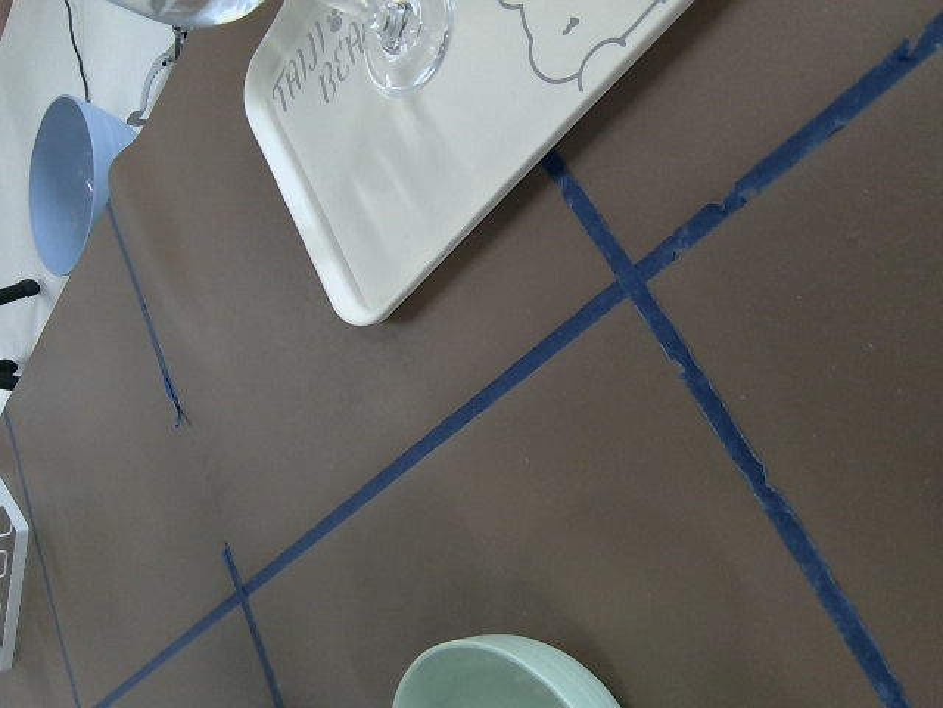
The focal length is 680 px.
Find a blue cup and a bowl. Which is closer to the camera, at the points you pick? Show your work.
Blue cup: pixel (80, 139), depth ≈ 77.6 cm
Bowl: pixel (489, 670), depth ≈ 33.3 cm
Depths: 33.3 < 77.6
Answer: bowl
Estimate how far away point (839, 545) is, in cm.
25.7
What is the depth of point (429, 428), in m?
0.393
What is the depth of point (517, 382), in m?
0.352
